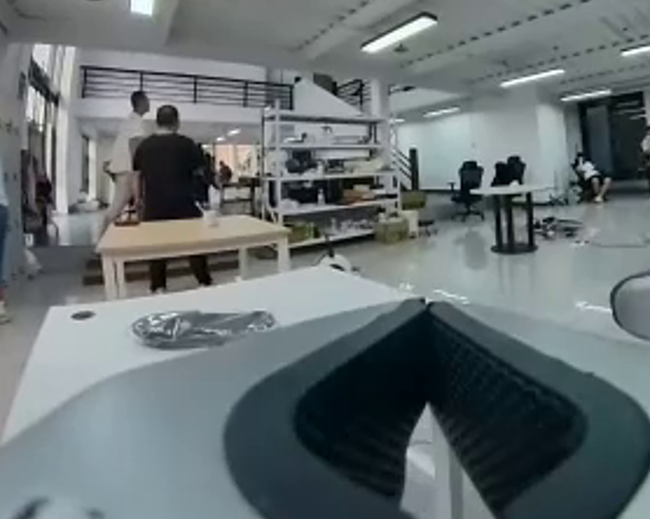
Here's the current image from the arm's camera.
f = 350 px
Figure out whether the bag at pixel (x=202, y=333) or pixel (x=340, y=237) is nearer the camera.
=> the bag at pixel (x=202, y=333)
